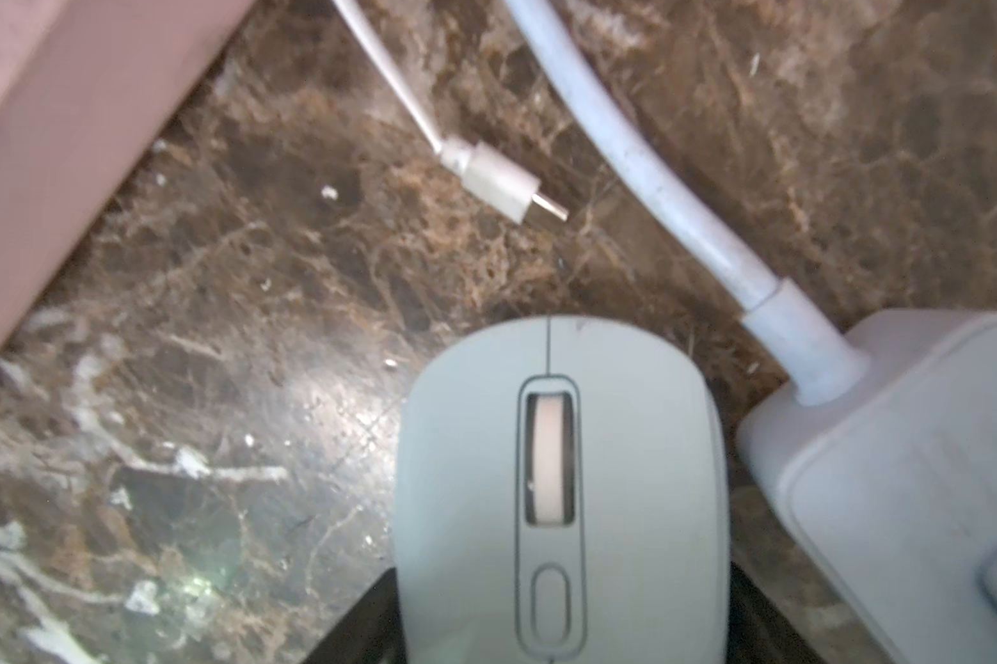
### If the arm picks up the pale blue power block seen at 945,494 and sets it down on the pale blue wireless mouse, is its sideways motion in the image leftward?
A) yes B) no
A) yes

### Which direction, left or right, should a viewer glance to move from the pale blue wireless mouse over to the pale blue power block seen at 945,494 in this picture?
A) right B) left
A) right

